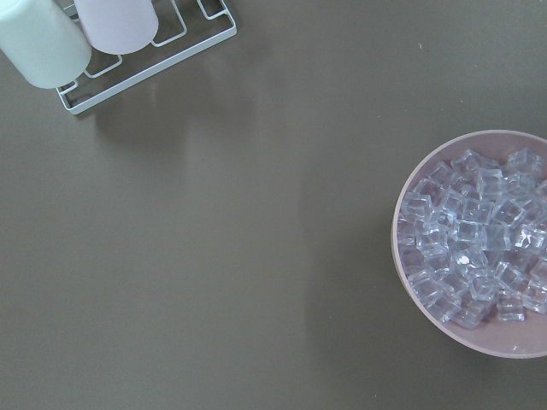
Is the spot at pixel (94, 383) more than 0.2 m from where the picture was taken? Reply YES or NO.
YES
The spot at pixel (91, 219) is how far from the camera?
~0.456 m
So how far away from us is the spot at pixel (91, 319) in this picture?
~0.436 m
the spot at pixel (384, 312) further than 0.2 m from cam
Reply YES or NO.
YES
Who's closer to the camera, the spot at pixel (520, 349) or the spot at pixel (29, 343)?
The spot at pixel (520, 349)
What depth does the camera see the spot at pixel (402, 182) at?
~0.452 m
How far is the spot at pixel (384, 312) located from the spot at pixel (29, 343)?
~0.387 m
Estimate the real-world distance between the spot at pixel (91, 319) and the spot at pixel (520, 349).
~0.422 m
